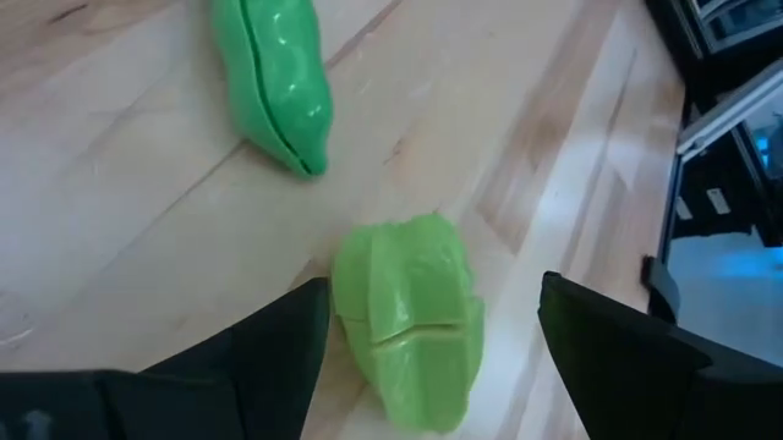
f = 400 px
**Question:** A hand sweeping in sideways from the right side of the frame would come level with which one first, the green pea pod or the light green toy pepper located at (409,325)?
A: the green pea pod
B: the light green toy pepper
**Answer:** B

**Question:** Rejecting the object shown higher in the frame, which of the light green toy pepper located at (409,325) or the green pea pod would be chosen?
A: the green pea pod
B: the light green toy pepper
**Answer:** B

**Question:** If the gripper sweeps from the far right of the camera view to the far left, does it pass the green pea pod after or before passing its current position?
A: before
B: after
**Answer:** B

